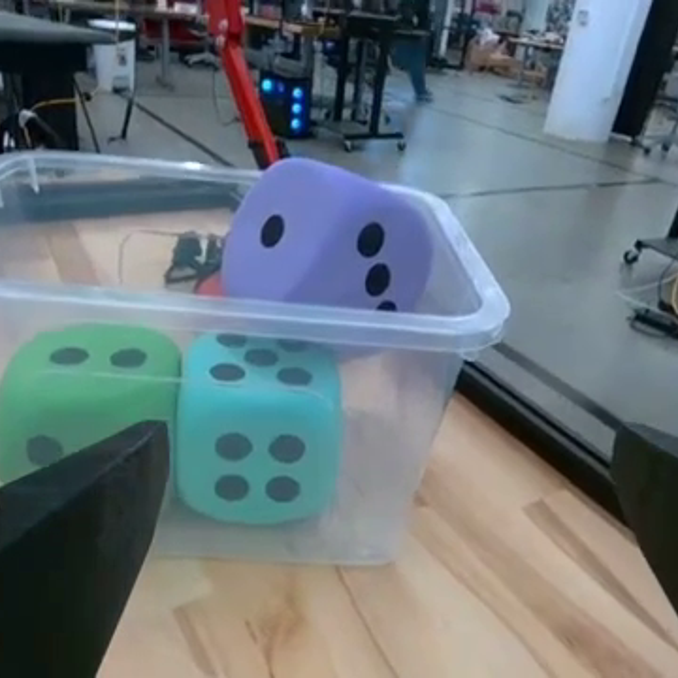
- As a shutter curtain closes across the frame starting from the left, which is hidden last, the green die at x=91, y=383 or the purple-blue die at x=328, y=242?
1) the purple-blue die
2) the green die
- 1) the purple-blue die
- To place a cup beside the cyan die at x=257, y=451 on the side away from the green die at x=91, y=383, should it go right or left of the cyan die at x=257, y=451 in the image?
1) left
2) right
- 2) right
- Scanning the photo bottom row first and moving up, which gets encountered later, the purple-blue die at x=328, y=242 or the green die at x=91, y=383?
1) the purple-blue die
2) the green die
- 1) the purple-blue die
